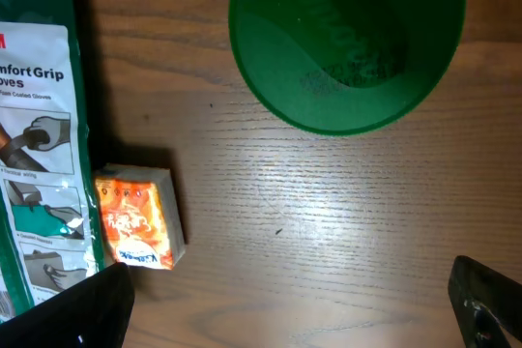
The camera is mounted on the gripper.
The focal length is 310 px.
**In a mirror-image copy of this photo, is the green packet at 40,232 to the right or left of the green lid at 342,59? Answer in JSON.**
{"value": "right"}

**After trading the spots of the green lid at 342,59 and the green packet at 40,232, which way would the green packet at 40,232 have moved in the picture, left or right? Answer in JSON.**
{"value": "right"}

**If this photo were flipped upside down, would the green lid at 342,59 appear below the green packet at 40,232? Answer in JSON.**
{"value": "yes"}

